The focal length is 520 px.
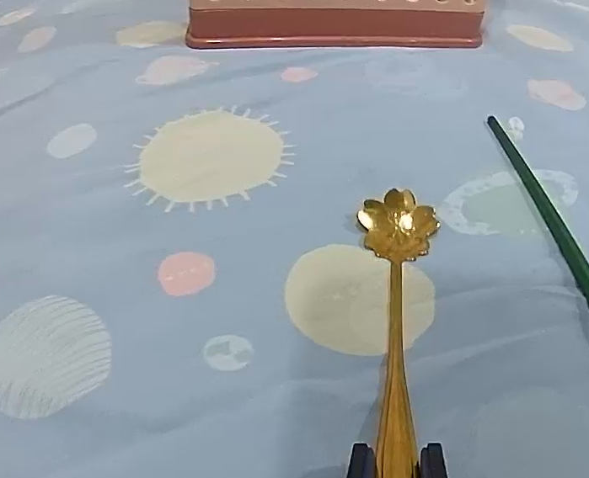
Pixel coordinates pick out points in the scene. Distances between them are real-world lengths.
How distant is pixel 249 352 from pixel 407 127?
135 millimetres

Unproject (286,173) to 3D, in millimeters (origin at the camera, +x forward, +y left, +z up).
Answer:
(209, 4, 26)

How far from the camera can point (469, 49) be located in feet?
0.987

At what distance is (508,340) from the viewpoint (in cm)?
15.3

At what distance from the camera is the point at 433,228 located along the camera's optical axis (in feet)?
0.605

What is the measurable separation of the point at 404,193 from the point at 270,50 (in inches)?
5.68

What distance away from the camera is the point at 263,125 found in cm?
23.2

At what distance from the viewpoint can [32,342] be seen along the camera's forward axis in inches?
6.07

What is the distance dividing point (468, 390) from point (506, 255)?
0.060 metres

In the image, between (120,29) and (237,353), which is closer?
(237,353)

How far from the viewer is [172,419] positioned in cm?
13.7

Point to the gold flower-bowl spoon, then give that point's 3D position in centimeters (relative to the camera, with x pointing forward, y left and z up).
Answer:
(398, 316), at (16.0, -3.3, -2.4)

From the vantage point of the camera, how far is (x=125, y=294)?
0.548 feet

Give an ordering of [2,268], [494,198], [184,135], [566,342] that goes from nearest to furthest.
[566,342]
[2,268]
[494,198]
[184,135]

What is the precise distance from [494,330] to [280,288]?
0.071m

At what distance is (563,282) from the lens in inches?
6.66

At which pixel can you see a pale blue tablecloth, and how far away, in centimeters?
(42, 215), 19.5 centimeters

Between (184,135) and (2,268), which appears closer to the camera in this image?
(2,268)

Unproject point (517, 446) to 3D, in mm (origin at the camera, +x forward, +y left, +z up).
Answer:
(127, -62, -58)
